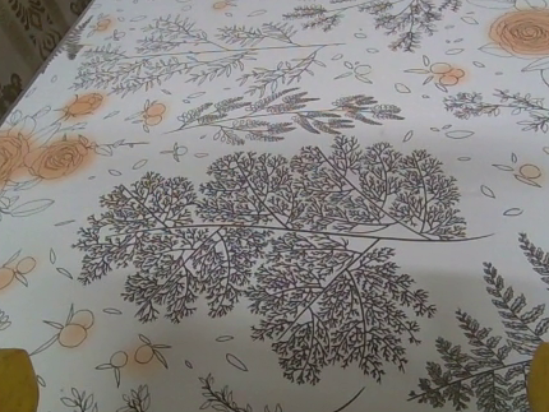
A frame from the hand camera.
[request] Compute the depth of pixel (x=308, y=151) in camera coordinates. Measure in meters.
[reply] 0.219
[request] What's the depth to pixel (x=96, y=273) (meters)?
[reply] 0.198
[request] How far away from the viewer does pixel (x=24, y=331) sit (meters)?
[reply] 0.187
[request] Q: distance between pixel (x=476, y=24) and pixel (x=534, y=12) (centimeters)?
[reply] 3.0
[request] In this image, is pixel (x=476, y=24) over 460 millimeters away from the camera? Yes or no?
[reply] No
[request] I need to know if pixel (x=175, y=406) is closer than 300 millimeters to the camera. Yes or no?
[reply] Yes
